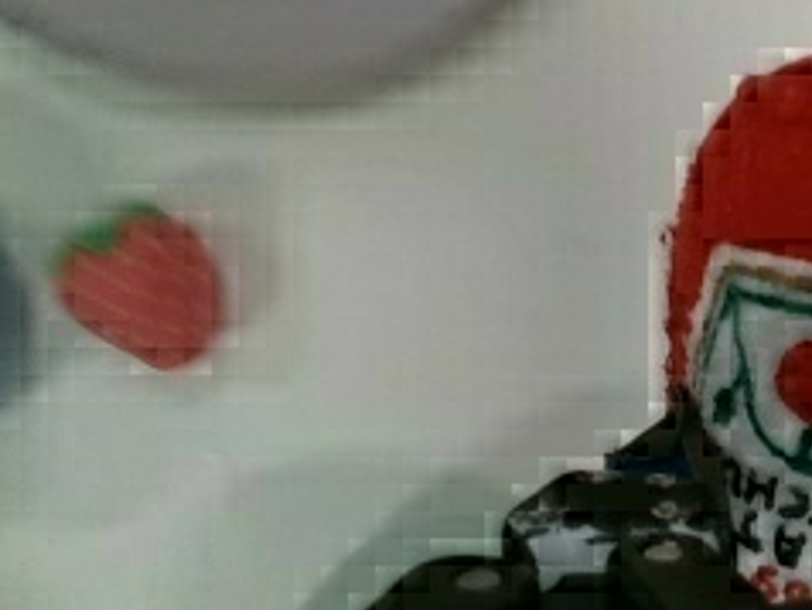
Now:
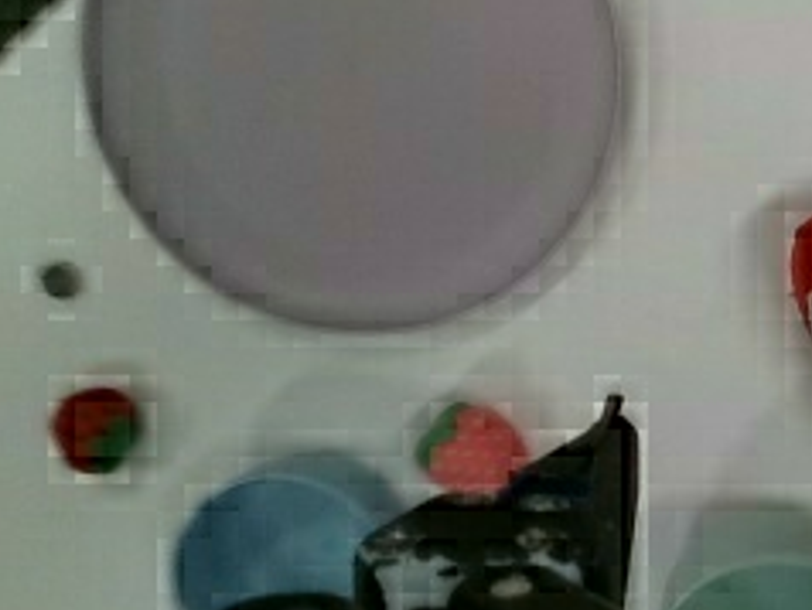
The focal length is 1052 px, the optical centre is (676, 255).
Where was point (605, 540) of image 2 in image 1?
on the gripper
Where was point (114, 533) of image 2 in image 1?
out of view
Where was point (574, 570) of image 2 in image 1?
on the gripper
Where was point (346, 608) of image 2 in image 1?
on the gripper
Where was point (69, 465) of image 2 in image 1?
out of view
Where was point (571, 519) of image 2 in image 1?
on the gripper
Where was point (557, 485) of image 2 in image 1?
on the gripper
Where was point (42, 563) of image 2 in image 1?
out of view
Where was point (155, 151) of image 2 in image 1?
out of view
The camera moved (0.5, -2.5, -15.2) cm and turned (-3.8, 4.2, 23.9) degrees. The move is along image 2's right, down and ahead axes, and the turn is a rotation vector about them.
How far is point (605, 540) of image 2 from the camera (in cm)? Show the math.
In image 1: it moves with the camera, so can't triangulate
Depth ≈ 11.8 cm
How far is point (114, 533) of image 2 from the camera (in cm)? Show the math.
In image 1: out of view, so can't triangulate
Depth ≈ 46.0 cm
